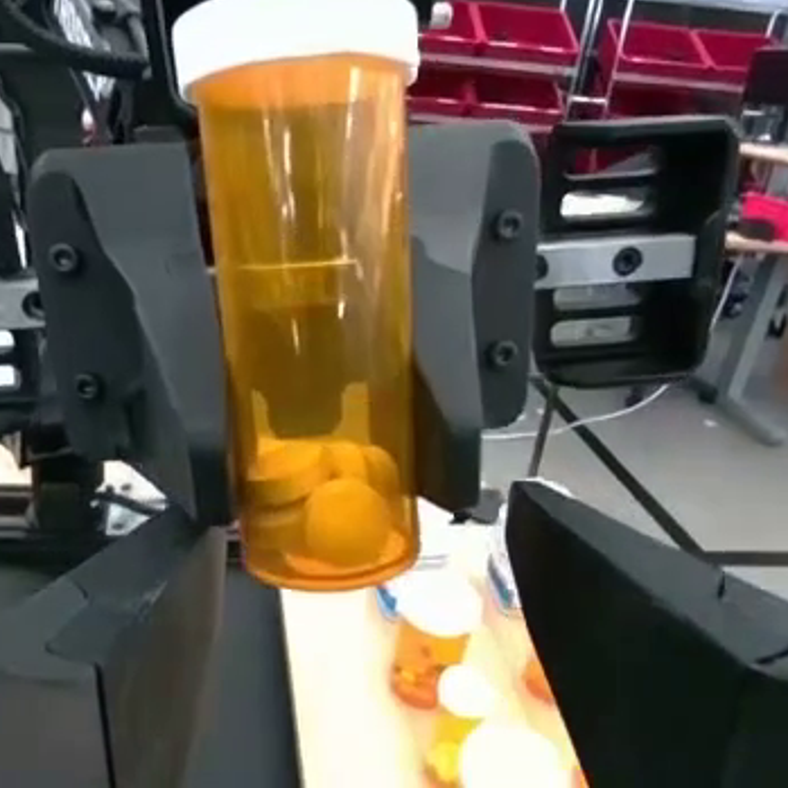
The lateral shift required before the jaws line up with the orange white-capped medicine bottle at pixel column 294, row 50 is 1 cm to the left.
